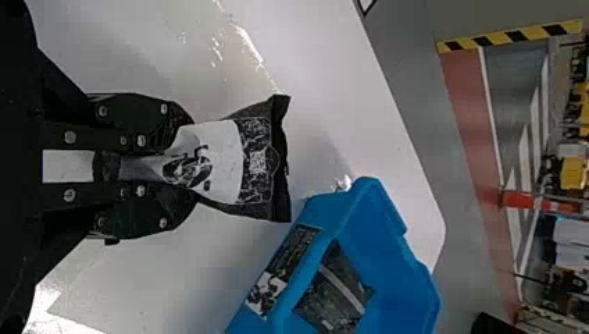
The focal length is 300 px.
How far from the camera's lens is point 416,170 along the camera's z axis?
520 millimetres

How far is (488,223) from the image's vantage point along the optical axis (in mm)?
4068

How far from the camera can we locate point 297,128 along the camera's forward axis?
314 millimetres

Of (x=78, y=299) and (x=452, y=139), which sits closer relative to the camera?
(x=78, y=299)

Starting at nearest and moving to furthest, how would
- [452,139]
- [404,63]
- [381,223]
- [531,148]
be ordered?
[381,223] < [404,63] < [452,139] < [531,148]

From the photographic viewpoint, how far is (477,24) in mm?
1971

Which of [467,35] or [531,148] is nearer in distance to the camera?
[467,35]

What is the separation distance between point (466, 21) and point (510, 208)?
4139 millimetres

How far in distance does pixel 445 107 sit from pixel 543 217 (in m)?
6.51

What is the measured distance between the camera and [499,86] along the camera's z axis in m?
3.62

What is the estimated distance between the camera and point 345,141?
372 millimetres

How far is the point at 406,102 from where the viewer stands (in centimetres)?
205.9

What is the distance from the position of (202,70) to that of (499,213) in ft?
17.18

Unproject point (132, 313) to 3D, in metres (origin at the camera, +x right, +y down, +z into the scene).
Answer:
(-0.118, 0.108, 0.217)

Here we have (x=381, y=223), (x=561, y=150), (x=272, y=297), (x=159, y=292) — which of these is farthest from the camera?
(x=561, y=150)

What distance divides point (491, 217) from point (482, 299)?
125.2cm

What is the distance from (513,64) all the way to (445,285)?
9.926 ft

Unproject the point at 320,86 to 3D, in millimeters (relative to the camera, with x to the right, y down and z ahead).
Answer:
(28, -87, 330)

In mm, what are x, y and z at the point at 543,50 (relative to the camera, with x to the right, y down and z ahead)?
(4414, -2042, 5279)

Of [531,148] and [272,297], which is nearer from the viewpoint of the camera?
[272,297]

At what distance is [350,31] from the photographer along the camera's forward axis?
35.7 centimetres

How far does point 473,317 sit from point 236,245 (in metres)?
4.91

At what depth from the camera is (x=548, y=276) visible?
6.94m
